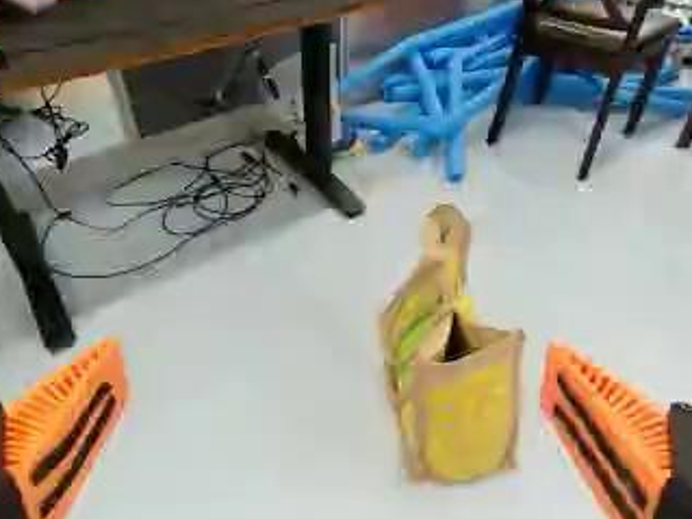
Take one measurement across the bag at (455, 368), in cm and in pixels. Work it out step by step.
Actual size ≈ 54.7 cm
Edges: (431, 213), (473, 479)
Apparent size = √((473 - 431)² + (479 - 213)²) = 269 px
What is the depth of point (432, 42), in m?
2.176
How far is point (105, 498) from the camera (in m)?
0.976
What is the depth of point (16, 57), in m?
0.931
